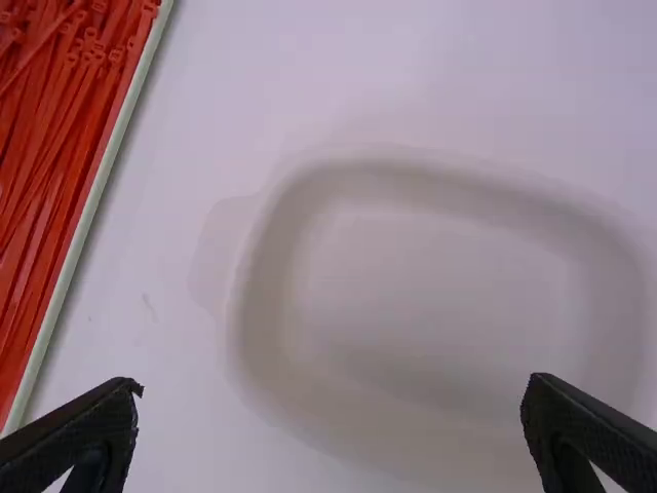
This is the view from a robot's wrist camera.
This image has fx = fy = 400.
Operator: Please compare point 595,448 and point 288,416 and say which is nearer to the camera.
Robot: point 595,448
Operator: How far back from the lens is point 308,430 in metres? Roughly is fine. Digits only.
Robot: 0.22
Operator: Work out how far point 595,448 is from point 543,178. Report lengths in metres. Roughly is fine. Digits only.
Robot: 0.19
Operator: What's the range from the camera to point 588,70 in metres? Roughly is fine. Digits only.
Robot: 0.23
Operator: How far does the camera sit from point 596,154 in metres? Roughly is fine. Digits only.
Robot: 0.22
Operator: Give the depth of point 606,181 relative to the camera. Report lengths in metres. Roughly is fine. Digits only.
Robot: 0.22
